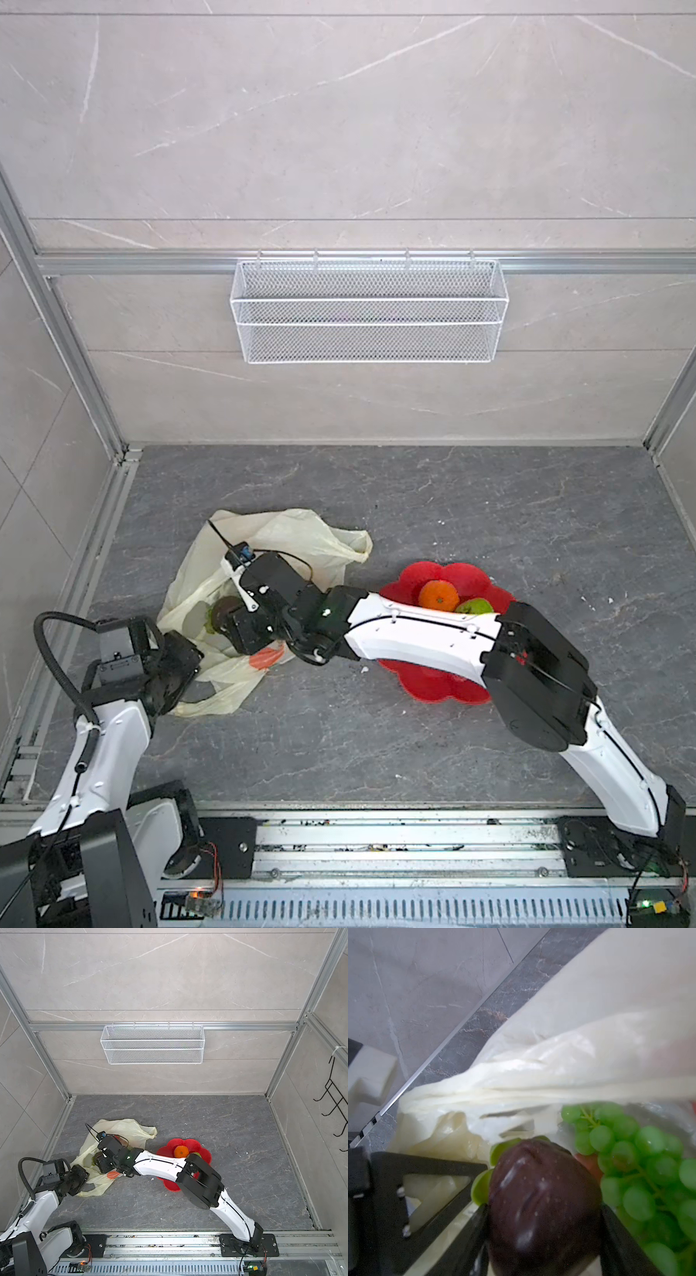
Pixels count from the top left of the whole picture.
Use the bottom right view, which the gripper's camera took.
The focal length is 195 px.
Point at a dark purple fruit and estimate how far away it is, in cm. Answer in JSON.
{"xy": [539, 1187], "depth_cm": 7.4}
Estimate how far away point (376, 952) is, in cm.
26.3
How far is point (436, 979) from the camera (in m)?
0.32
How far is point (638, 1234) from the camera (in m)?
0.11
